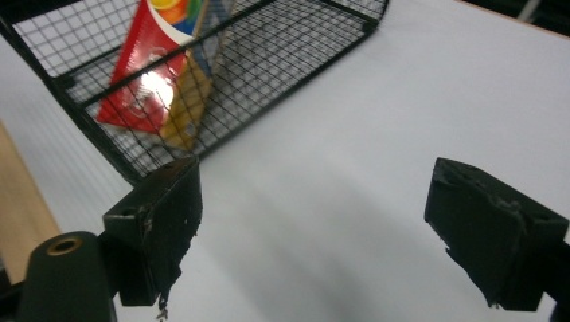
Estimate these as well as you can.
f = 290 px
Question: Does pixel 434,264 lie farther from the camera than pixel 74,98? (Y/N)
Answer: N

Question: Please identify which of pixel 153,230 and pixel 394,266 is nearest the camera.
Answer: Pixel 153,230

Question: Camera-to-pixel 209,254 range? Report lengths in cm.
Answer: 20.8 cm

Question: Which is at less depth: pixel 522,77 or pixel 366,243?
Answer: Pixel 366,243

